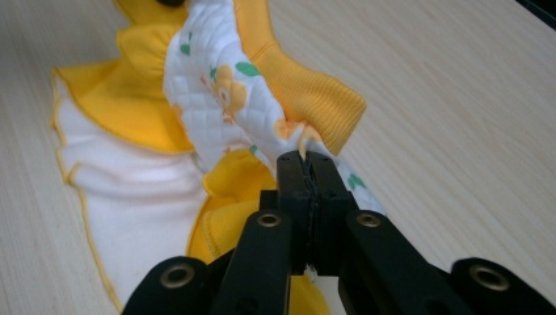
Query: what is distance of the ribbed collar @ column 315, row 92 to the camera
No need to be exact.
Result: around 97 millimetres
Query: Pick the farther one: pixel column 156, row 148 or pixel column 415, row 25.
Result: pixel column 415, row 25
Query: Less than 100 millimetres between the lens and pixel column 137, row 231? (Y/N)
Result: N
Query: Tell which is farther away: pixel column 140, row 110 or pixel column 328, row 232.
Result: pixel column 140, row 110
